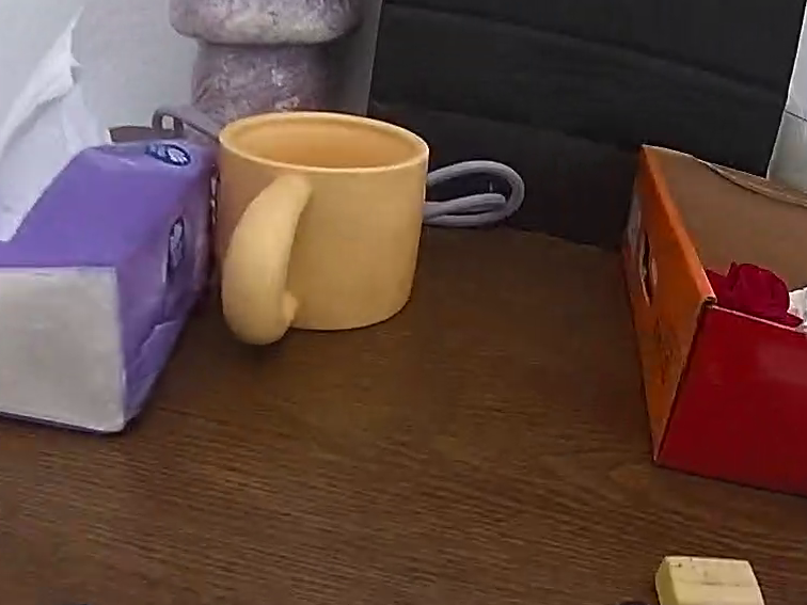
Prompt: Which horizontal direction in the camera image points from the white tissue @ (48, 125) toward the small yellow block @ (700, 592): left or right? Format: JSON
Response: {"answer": "right"}

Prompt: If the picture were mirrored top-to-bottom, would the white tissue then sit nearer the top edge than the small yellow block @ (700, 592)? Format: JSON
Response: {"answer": "no"}

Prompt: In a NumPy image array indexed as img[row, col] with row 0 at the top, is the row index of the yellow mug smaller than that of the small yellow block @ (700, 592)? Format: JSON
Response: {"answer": "yes"}

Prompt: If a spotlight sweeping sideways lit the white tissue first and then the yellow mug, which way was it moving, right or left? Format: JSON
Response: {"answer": "right"}

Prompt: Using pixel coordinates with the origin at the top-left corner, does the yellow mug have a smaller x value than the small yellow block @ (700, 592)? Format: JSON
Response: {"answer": "yes"}

